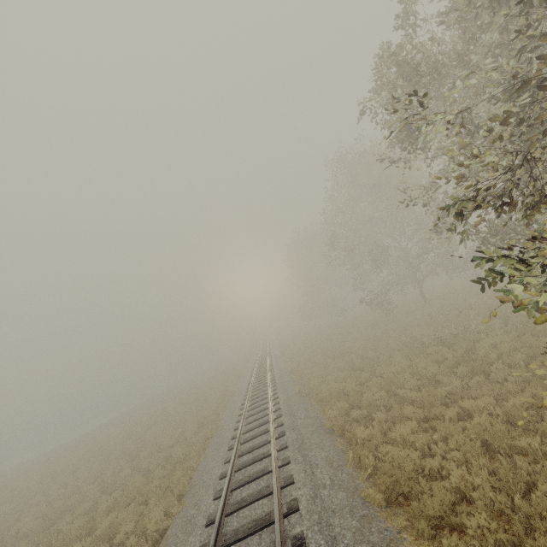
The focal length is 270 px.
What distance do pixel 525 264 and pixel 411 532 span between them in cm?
528

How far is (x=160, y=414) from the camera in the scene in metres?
28.4

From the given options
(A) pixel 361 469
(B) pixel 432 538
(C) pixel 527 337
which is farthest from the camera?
(C) pixel 527 337

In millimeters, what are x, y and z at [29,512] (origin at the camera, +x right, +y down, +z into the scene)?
(-14373, 14071, 16109)

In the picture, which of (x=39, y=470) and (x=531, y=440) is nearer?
(x=531, y=440)

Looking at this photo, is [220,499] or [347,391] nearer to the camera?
[220,499]

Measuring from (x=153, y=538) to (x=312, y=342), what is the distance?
27964 mm

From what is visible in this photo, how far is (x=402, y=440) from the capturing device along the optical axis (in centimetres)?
770

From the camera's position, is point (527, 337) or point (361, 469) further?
point (527, 337)

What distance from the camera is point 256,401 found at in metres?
16.9

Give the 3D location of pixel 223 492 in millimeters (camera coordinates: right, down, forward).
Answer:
(-1433, 6281, 7836)

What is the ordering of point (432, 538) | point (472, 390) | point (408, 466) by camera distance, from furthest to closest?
point (472, 390), point (408, 466), point (432, 538)

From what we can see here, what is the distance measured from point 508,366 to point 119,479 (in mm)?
18767

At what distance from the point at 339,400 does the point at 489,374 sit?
573 cm

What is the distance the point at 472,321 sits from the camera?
48.1ft

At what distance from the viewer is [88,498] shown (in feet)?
44.4

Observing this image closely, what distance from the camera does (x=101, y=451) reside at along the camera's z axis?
22219 mm

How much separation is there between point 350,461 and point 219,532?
3638 millimetres

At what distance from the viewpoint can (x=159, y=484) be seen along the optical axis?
39.5 feet

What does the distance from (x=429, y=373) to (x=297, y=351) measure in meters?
22.3
